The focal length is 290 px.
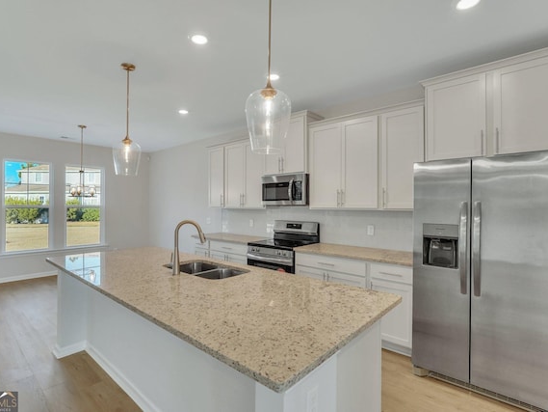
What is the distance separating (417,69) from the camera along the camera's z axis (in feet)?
9.03

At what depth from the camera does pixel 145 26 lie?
2046mm

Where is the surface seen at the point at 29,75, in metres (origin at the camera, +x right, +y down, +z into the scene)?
(-2.38, -1.27, 2.78)

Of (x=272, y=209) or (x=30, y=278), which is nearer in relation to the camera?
(x=272, y=209)

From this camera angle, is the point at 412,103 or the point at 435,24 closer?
the point at 435,24

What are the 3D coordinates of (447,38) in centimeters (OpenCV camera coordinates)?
(129, -125, 223)

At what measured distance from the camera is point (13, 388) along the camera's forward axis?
219 centimetres

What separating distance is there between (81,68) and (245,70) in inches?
59.5

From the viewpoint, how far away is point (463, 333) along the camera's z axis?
89.5 inches

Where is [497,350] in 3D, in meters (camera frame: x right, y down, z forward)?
(1.59, 1.03, 2.14)

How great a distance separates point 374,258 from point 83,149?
20.0ft

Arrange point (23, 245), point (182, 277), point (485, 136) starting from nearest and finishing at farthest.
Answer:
point (182, 277), point (485, 136), point (23, 245)

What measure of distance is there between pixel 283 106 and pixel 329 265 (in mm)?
1914

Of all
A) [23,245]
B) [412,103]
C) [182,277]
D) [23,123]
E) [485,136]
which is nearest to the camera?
[182,277]

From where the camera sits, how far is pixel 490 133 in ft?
7.77

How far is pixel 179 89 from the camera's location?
3171 mm

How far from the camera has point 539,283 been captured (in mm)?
2005

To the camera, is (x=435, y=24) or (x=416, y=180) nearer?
(x=435, y=24)

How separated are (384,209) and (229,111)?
2346 millimetres

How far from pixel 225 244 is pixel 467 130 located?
3.10 metres

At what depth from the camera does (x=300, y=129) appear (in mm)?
3629

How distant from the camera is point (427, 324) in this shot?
2444 mm

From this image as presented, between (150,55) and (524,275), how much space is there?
10.7 feet
